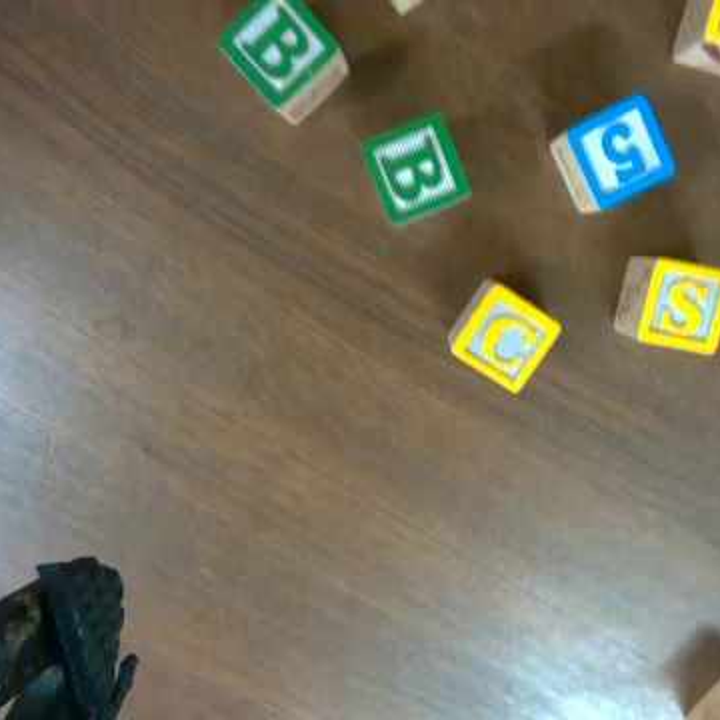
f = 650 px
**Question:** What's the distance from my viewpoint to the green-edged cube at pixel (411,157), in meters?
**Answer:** 0.222 meters

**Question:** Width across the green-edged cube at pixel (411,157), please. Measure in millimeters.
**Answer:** 30 millimeters

